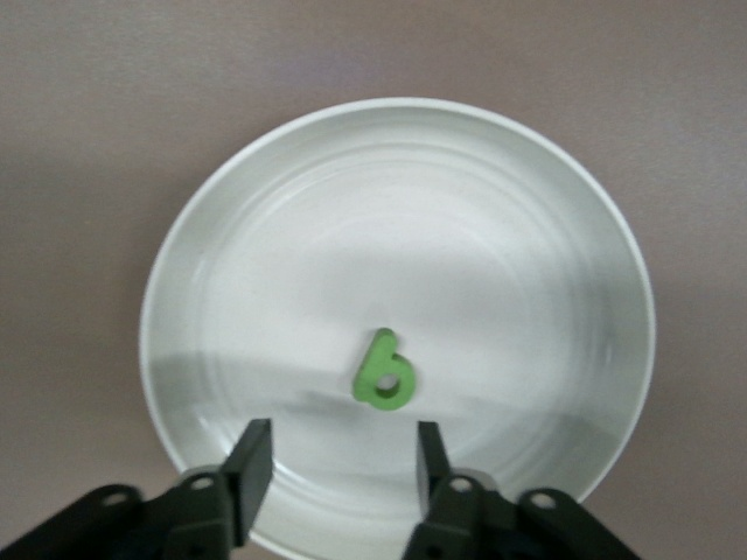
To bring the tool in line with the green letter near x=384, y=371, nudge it right.
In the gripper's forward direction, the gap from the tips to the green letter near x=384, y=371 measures 28 mm.
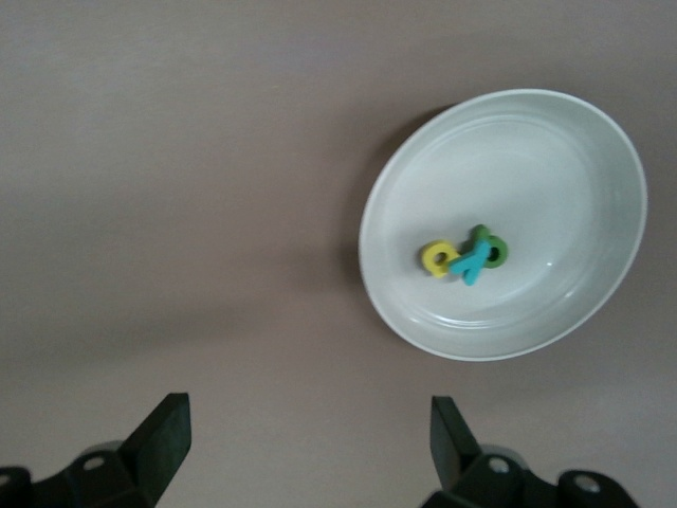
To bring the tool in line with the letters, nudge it right.
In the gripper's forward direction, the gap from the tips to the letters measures 132 mm.
